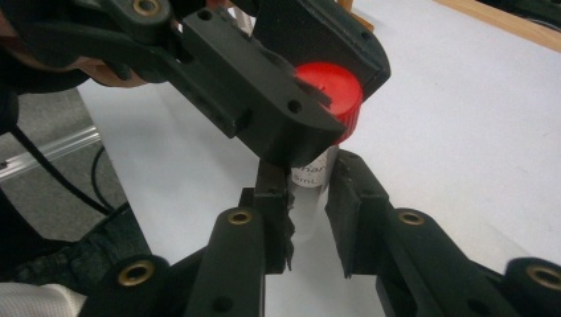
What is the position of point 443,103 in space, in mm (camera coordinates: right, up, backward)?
(174, 58, -303)

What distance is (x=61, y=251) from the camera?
0.30m

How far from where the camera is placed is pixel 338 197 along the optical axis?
8.9 cm

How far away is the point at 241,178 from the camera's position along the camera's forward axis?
0.825ft

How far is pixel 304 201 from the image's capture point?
100mm

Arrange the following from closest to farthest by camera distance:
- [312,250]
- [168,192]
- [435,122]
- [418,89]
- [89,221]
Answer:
[312,250], [168,192], [435,122], [418,89], [89,221]

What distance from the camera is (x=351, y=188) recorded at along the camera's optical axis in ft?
0.26

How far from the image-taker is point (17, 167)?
1.08 metres

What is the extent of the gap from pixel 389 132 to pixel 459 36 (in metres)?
0.22

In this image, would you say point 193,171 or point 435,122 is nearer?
point 193,171

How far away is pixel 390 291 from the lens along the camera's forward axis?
7.0 cm

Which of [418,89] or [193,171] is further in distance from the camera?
[418,89]

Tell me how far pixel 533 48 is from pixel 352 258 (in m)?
0.44

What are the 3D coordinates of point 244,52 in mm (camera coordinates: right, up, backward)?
(-11, 32, -87)

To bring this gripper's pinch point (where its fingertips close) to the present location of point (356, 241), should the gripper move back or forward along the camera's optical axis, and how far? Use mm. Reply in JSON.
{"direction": "back", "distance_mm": 35}

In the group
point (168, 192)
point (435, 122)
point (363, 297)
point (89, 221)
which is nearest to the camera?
point (363, 297)

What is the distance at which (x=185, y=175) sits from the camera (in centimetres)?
25.5

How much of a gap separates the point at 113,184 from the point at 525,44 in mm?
1156

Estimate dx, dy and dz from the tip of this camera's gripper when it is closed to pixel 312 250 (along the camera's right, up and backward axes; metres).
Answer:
(0.015, -0.061, -0.099)

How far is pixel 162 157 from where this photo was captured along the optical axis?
0.877ft

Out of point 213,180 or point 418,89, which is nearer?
point 213,180

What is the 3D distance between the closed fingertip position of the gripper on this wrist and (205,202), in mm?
146

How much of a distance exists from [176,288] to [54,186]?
4.140 feet

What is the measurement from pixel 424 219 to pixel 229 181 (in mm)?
196

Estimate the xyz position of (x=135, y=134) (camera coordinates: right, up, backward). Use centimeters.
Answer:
(-14.4, 2.4, -28.6)

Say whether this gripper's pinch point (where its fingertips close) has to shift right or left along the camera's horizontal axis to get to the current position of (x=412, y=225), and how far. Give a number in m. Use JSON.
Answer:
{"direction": "right", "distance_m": 0.022}
